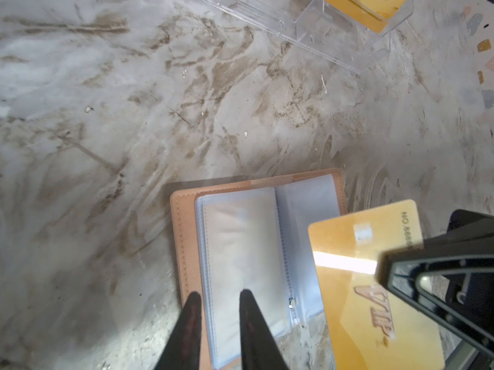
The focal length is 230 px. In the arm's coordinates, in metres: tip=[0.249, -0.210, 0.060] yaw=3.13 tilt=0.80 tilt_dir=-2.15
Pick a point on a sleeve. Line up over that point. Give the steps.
Sleeve: at (237, 243)
Going straight down, the gripper lands at: (183, 279)
Error right in the image: about 0.034 m
Error up in the image: about 0.017 m
Image right, in the arm's axes = (cos(yaw), sin(yaw)) = (cos(3.13), sin(3.13)) = (-1.000, 0.012)
Image up, in the arm's axes = (-sin(yaw), cos(yaw)) = (-0.012, -1.000)
Move = error right * image right + error up * image up = 0.034 * (-1.000, 0.012) + 0.017 * (-0.012, -1.000) = (-0.034, -0.017) m
Target = tip + move = (0.249, -0.210) + (-0.034, -0.017) = (0.215, -0.227) m
Distance to move = sqrt((-0.034)^2 + (-0.017)^2) = 0.038 m
Lined up to begin with (within 0.02 m)? 0.038 >= 0.02, so no
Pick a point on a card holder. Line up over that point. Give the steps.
Card holder: at (183, 243)
Going straight down, the gripper lands at: (183, 279)
Error right in the image: about -0.001 m
Error up in the image: about 0.019 m
Image right, in the arm's axes = (cos(yaw), sin(yaw)) = (cos(3.13), sin(3.13)) = (-1.000, 0.012)
Image up, in the arm's axes = (-sin(yaw), cos(yaw)) = (-0.012, -1.000)
Move = error right * image right + error up * image up = -0.001 * (-1.000, 0.012) + 0.019 * (-0.012, -1.000) = (0.001, -0.019) m
Target = tip + move = (0.249, -0.210) + (0.001, -0.019) = (0.250, -0.229) m
Distance to move = sqrt(0.001^2 + (-0.019)^2) = 0.019 m
Lined up to begin with (within 0.02 m)? 0.019 < 0.02, so yes
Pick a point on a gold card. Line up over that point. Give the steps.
Gold card: at (359, 243)
Going straight down, the gripper lands at: (183, 279)
Error right in the image: about 0.070 m
Error up in the image: about 0.020 m
Image right, in the arm's axes = (cos(yaw), sin(yaw)) = (cos(3.13), sin(3.13)) = (-1.000, 0.012)
Image up, in the arm's axes = (-sin(yaw), cos(yaw)) = (-0.012, -1.000)
Move = error right * image right + error up * image up = 0.070 * (-1.000, 0.012) + 0.020 * (-0.012, -1.000) = (-0.070, -0.019) m
Target = tip + move = (0.249, -0.210) + (-0.070, -0.019) = (0.179, -0.229) m
Distance to move = sqrt((-0.070)^2 + (-0.019)^2) = 0.073 m
Lined up to begin with (within 0.02 m)? 0.073 >= 0.02, so no
